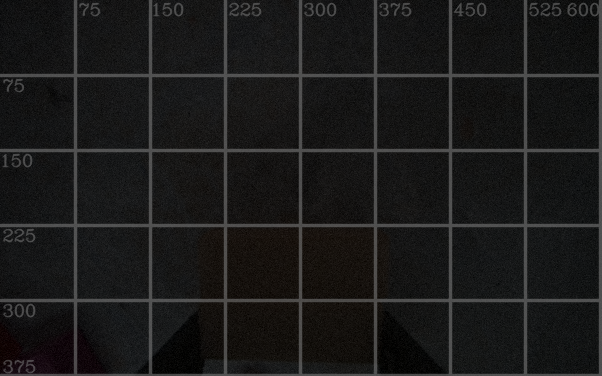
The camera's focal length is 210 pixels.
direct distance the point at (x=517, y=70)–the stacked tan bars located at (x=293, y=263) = 12 cm
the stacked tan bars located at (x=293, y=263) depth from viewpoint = 8 cm
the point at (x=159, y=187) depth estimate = 9 cm
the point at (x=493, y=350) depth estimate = 10 cm
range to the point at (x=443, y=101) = 9 cm
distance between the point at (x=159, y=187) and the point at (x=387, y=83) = 11 cm
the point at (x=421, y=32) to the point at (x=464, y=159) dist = 5 cm
